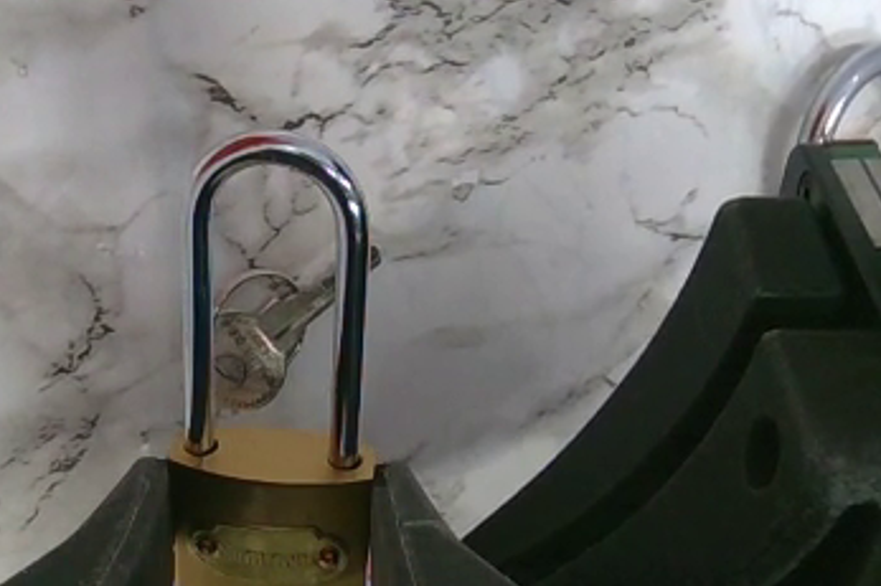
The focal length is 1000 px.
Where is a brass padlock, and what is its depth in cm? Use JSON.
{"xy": [270, 501], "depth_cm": 12.5}
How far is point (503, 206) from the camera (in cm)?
21.2
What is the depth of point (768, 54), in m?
0.23
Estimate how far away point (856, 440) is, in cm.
9.3
